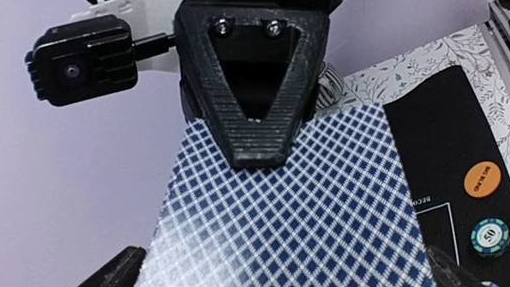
Operator: Left or right of the gripper: the blue-white chip at (490, 235)?
Robot: right
Operator: Left or right of the gripper: the orange disc?
Robot: right
Operator: Along the line the hand is pointing, how far ahead of the fingertips does the blue-white chip at (490, 235) lie? Roughly is fine. Write numbers in words.
Robot: one hundred thirty-one millimetres
